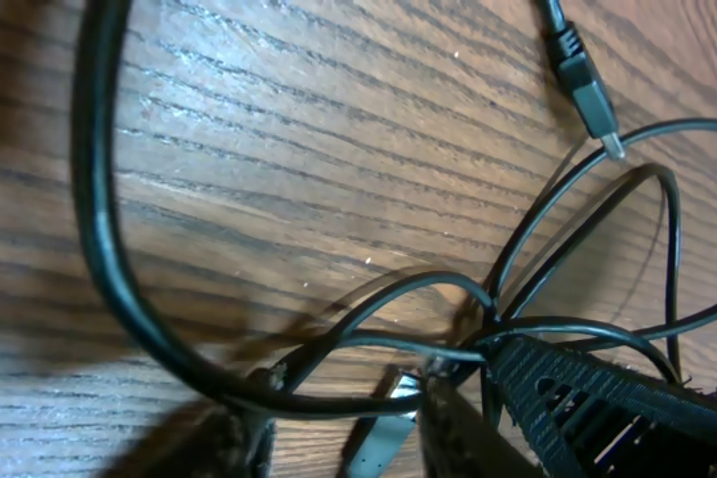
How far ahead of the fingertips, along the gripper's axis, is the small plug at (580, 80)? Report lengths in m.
It's 0.069 meters.
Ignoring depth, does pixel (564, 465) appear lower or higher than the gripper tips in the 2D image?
In the 2D image, pixel (564, 465) appears lower than the gripper tips.
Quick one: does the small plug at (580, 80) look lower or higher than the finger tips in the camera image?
The small plug at (580, 80) is higher in the camera image.
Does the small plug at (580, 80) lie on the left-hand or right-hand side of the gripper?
Right, I think.
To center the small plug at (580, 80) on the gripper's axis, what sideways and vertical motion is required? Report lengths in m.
It's 0.071 meters right and 0.058 meters up in the gripper's frame.
